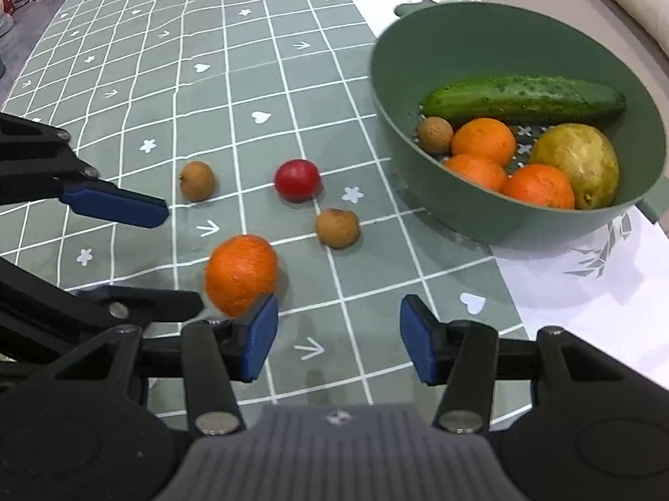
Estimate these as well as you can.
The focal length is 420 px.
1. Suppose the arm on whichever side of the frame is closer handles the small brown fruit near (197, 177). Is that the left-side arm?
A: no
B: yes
B
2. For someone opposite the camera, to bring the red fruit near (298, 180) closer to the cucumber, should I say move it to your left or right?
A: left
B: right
A
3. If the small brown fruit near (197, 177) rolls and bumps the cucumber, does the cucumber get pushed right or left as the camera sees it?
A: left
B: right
B
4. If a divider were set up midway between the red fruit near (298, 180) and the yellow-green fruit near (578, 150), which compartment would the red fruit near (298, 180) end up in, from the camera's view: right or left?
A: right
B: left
B
